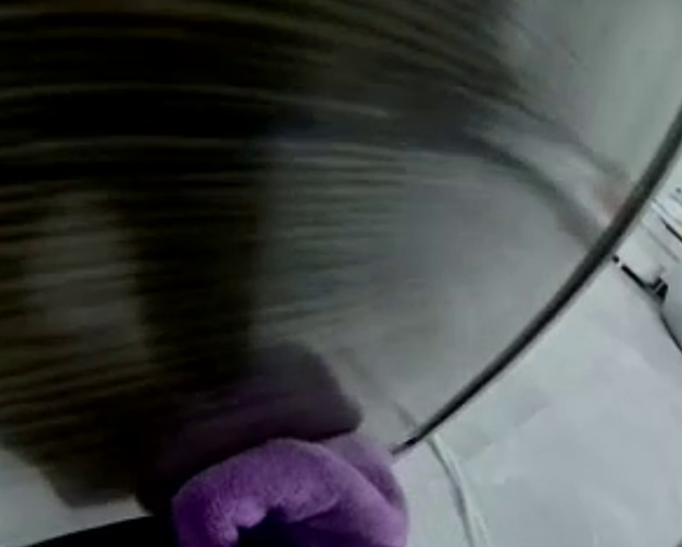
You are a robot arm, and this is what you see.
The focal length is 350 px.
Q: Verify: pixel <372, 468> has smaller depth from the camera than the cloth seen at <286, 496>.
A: no
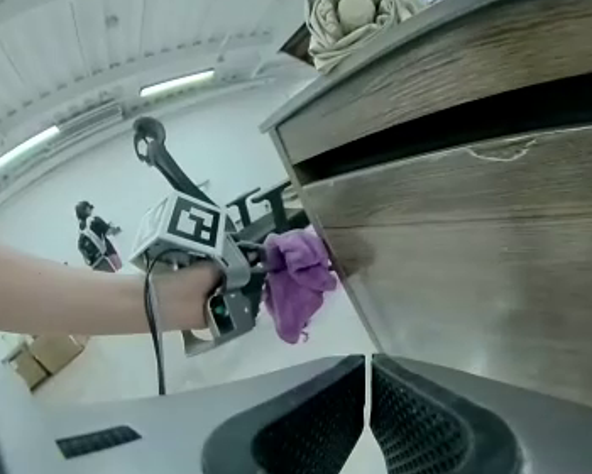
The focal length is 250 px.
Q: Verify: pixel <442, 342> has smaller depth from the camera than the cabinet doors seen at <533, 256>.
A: no
